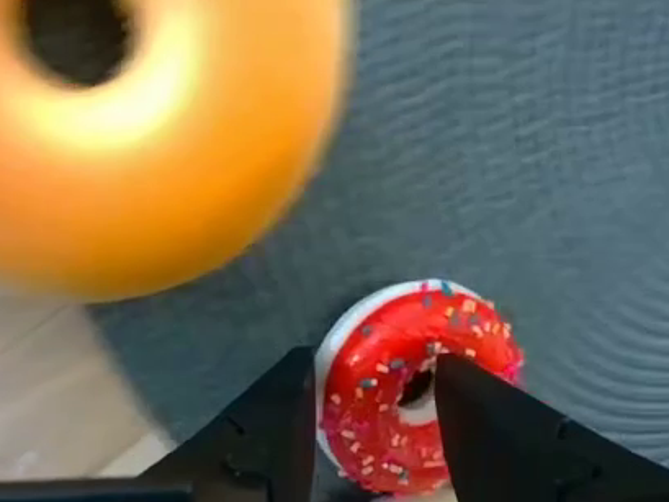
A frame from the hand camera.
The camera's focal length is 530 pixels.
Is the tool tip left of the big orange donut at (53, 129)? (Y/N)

N

